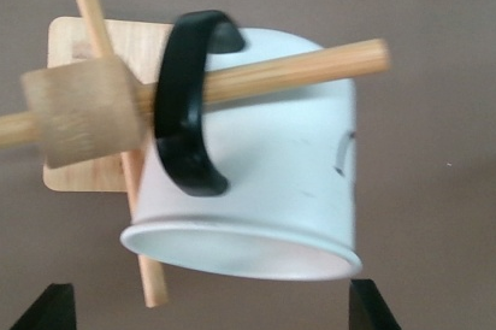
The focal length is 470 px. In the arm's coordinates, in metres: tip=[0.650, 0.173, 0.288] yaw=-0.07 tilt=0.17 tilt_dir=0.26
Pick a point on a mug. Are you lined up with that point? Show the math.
Mug: pixel (265, 172)
Spot straight below the gripper: (205, 254)
Gap right in the image ≈ 0.017 m
Gap up in the image ≈ 0.043 m
Image right, in the arm's axes = (cos(yaw), sin(yaw)) = (cos(-0.07), sin(-0.07)) = (0.998, -0.070)
Image up, in the arm's axes = (-sin(yaw), cos(yaw)) = (0.070, 0.998)
Move = gap right · image right + gap up · image up = 0.017 · (0.998, -0.070) + 0.043 · (0.070, 0.998) = (0.020, 0.042) m
New position = tip + move = (0.650, 0.173) + (0.020, 0.042) = (0.670, 0.215) m
Length of the move = √(0.020² + 0.042²) = 0.047 m
Lined up (within 0.02 m)? 0.047 ≥ 0.02, so no
